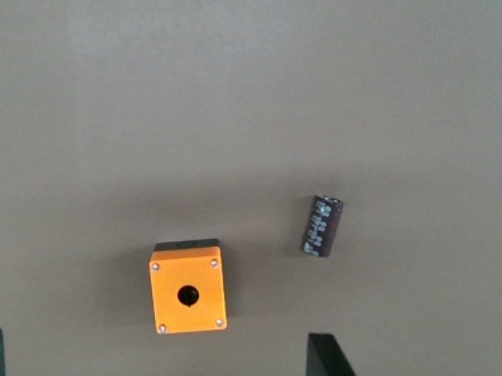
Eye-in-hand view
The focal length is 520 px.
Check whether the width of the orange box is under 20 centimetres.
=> Yes
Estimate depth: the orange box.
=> 51.8 centimetres
